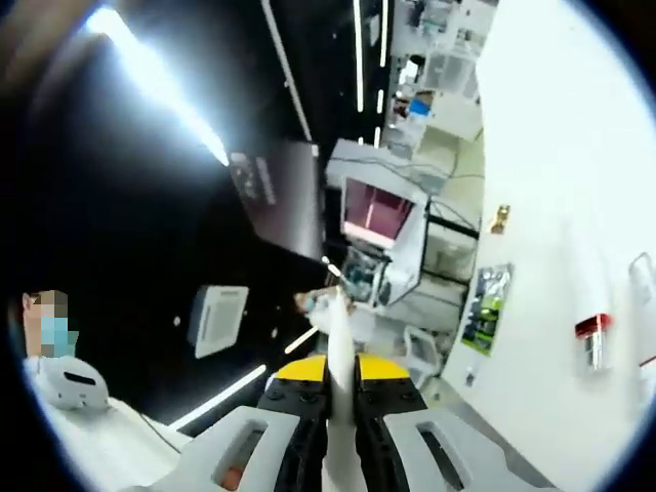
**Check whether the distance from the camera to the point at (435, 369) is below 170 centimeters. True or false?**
true

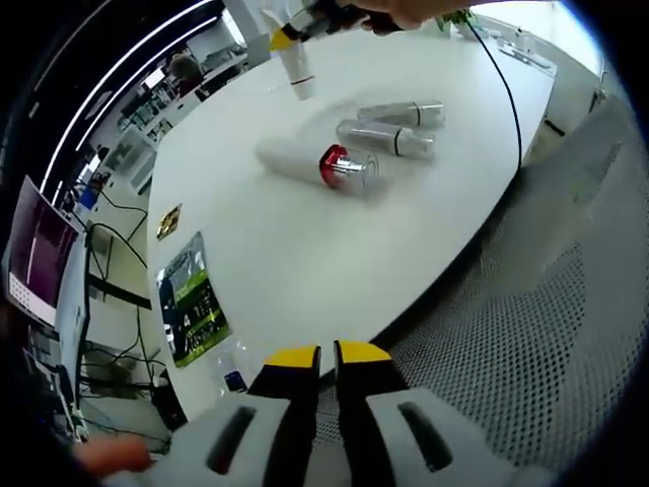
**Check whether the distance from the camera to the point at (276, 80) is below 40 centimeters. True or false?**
false

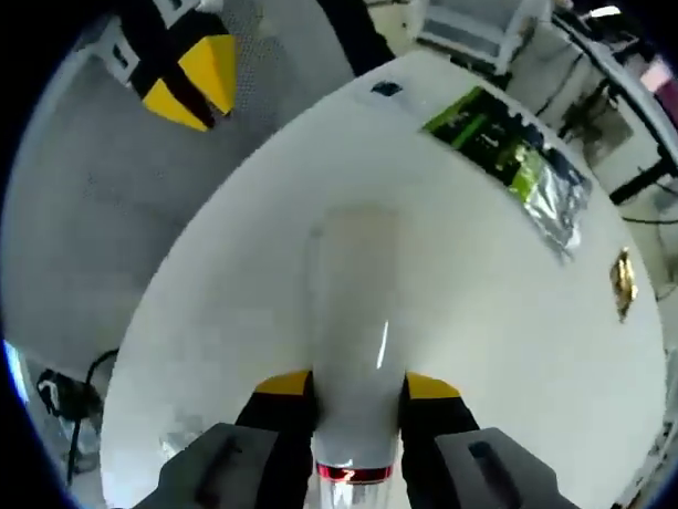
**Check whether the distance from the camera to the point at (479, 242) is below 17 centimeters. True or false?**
true

